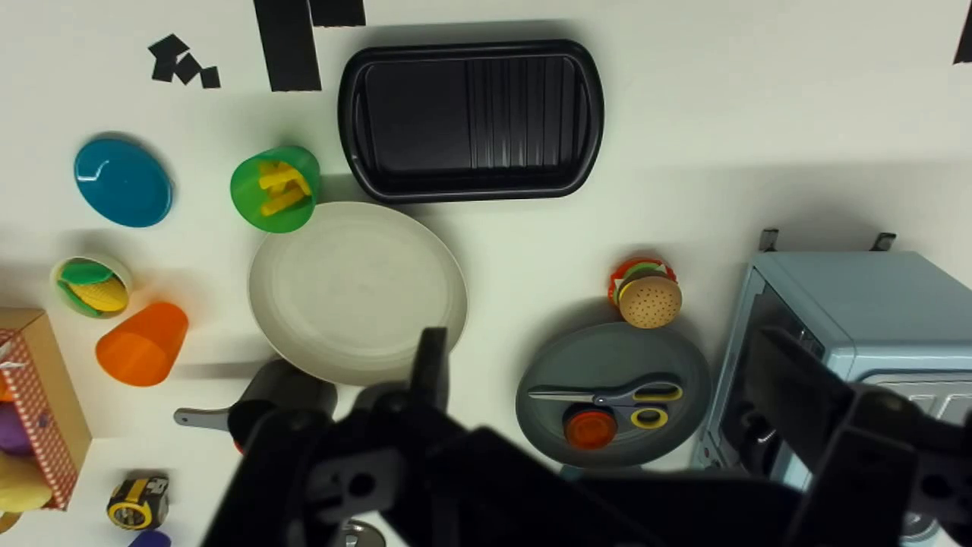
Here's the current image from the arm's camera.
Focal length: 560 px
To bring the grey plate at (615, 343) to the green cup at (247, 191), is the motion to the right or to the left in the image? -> Left.
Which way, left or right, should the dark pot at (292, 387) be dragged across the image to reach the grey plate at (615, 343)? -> Right.
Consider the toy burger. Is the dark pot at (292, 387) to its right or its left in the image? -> Left.
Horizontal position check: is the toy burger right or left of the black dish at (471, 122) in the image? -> Right.
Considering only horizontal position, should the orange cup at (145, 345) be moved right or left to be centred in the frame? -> Right.
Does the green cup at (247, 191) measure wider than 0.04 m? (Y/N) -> Y.
